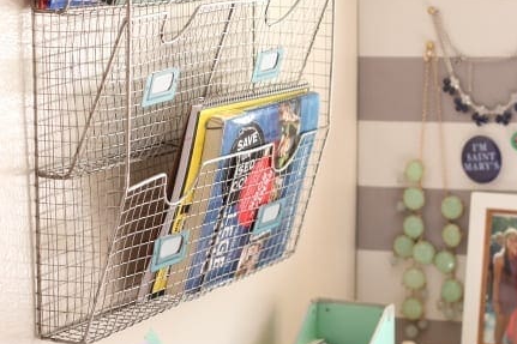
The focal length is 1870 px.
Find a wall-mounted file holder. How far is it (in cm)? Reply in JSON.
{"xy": [167, 47], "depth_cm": 187.7}
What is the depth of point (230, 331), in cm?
204.5
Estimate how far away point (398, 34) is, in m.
2.365
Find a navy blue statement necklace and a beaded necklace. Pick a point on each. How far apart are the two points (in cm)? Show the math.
Navy blue statement necklace: pixel (516, 95), depth ≈ 231.6 cm
Beaded necklace: pixel (415, 224), depth ≈ 234.0 cm
Offset in the image plane ≈ 20.4 cm
Depth offset = 234.0 − 231.6 = 2.4 cm
Straight-line distance = √(offset in the image plane² + depth offset²) = √(20.4² + 2.4²) = 20.5 cm
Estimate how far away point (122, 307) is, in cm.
178.6
